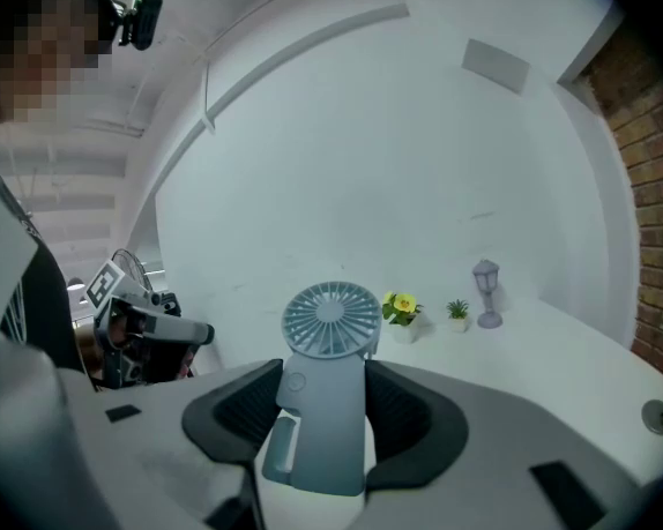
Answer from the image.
- Which is at a greater distance from the camera, the fan seen at <330, 318> or the point at <426, 300>?
A: the fan seen at <330, 318>
B: the point at <426, 300>
- B
- Give me the range from the camera to the point at <221, 350>.
A: 137.0 cm
B: 93.3 cm
- B
- The point at <207, 365> closer than 58 cm to the lens?
A: No
B: Yes
- A
- What is the depth value of the point at <380, 394>?
A: 5.0 cm
B: 8.2 cm
- B
- what depth is the point at <417, 335> at
A: 72.3 cm
B: 47.8 cm
C: 20.9 cm
D: 31.6 cm
- B
